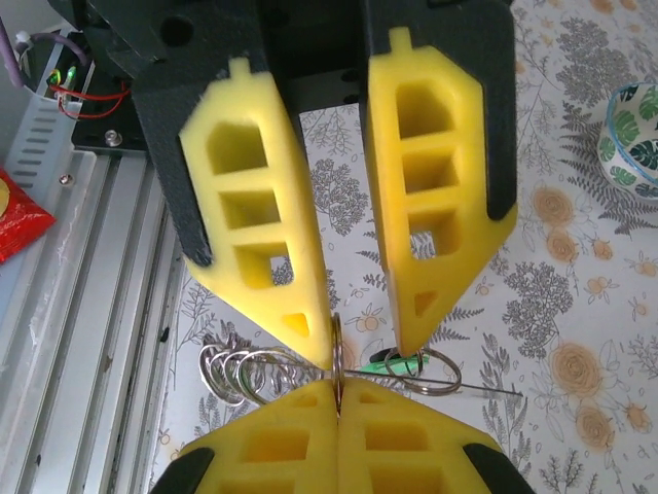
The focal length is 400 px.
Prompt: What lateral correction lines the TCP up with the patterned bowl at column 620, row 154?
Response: 24.8 centimeters right

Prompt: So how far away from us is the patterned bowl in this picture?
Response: 33.9 centimeters

